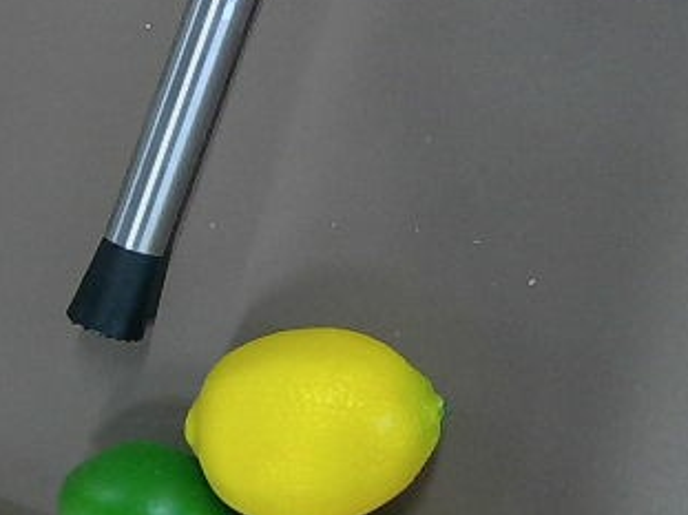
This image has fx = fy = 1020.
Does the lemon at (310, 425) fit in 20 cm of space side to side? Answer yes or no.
yes
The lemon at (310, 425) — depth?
approximately 33.8 cm
